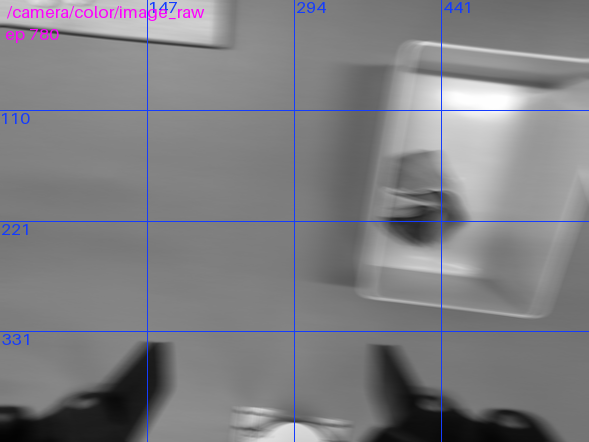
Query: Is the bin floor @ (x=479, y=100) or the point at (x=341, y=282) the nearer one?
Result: The bin floor @ (x=479, y=100)
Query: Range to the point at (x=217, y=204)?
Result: 559 mm
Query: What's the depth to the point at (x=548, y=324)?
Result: 581 mm
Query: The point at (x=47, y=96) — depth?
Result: 528 mm
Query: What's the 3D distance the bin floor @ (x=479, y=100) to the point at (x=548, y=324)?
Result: 384 mm
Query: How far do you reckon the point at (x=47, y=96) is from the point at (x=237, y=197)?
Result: 320 mm
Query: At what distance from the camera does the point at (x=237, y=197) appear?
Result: 554 mm
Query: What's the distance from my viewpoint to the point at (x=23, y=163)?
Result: 557 mm
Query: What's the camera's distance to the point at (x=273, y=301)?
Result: 597 mm
